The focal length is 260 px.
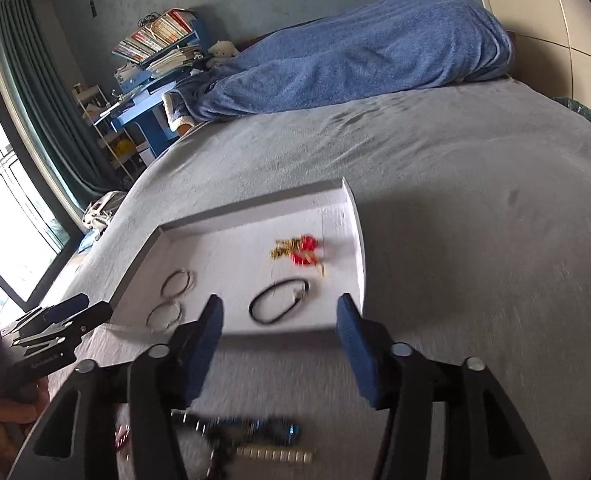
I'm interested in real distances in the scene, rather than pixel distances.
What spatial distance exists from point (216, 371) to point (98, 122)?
69.42 inches

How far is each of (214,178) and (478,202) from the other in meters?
0.489

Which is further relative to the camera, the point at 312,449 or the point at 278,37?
the point at 278,37

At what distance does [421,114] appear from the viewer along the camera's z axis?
482 millimetres

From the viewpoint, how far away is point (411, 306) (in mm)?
194

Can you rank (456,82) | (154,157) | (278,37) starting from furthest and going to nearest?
(154,157) → (278,37) → (456,82)

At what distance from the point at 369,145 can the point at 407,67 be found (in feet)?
1.646

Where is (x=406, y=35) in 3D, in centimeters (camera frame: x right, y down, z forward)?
(39.7, -69.7, 63.2)

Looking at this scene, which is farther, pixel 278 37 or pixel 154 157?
pixel 154 157

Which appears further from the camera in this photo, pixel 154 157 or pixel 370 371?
pixel 154 157

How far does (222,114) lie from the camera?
2.969ft

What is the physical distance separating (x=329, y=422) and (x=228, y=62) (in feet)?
4.639

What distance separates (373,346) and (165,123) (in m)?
2.190

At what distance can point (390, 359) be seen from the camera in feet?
0.244

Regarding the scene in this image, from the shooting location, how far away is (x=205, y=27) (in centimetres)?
122.3

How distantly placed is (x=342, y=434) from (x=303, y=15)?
182.0 cm

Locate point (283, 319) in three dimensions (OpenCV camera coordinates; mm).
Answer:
(-10, 70, 223)

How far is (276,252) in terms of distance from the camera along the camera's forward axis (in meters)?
0.289

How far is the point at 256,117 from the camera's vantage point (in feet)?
2.865

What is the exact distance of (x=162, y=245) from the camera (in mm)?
369

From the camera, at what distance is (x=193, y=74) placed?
40.68 inches

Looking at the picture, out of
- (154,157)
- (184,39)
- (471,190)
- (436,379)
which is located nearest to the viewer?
(436,379)

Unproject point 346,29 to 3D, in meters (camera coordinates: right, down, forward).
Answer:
(0.218, -0.823, 0.769)
